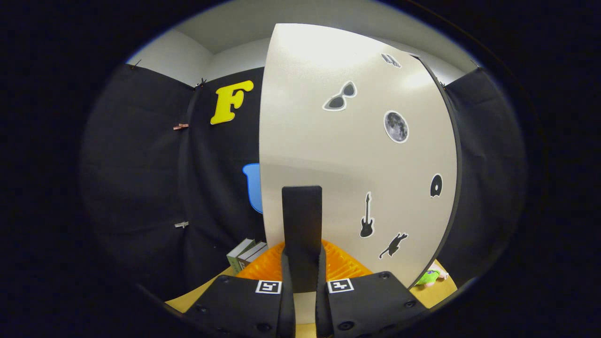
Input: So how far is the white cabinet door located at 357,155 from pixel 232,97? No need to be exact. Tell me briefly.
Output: approx 82 centimeters
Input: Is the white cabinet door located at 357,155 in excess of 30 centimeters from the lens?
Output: no
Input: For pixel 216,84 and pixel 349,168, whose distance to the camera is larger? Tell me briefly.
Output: The more distant is pixel 216,84.
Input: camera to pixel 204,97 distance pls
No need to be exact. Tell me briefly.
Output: About 65 centimeters.
